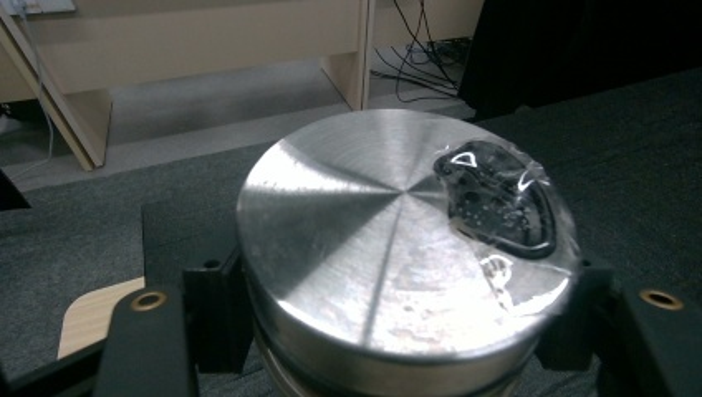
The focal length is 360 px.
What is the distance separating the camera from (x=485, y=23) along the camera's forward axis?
1092mm

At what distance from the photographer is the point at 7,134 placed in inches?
71.68

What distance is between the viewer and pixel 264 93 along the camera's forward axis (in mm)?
2283

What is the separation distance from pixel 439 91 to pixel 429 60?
36.6 cm

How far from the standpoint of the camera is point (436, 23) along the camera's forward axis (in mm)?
1803

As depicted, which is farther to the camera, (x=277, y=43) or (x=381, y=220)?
(x=277, y=43)

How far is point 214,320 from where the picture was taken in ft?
0.241

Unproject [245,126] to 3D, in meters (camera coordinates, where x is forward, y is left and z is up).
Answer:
(2.020, 0.592, 0.408)

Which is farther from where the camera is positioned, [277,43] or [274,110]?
[274,110]

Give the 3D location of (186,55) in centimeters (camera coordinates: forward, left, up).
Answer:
(142.5, 65.7, 57.3)

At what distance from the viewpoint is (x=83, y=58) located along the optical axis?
139.5cm

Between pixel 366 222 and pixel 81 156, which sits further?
pixel 81 156

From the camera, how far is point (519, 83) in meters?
1.083

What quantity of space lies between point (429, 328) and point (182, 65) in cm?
165.6

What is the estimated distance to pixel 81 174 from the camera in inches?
64.81

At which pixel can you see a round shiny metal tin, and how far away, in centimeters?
[389, 248], 6.2 centimeters

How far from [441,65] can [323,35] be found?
117.6cm

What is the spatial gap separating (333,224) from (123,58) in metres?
1.706
